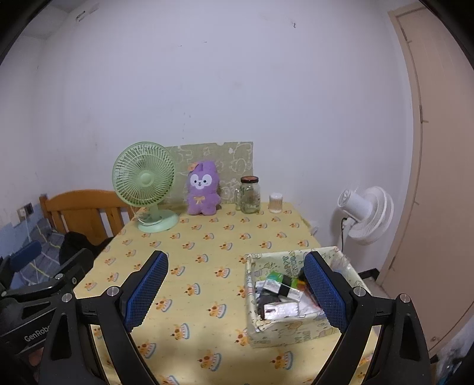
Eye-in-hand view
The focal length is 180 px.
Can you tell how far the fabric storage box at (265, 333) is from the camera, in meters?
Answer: It's 0.200 m away.
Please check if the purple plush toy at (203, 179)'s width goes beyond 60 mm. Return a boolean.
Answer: true
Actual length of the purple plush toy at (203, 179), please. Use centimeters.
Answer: 22.1 cm end to end.
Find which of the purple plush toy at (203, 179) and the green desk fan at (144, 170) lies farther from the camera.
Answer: The farther one is the purple plush toy.
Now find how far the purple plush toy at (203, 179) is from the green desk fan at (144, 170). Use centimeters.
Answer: Around 26.4 cm, point to point.
